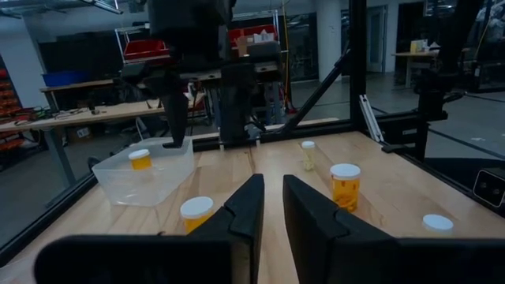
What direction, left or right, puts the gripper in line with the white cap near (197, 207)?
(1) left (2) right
1
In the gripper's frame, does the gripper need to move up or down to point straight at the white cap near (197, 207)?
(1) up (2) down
2
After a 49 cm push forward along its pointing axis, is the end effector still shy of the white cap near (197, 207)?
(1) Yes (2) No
2
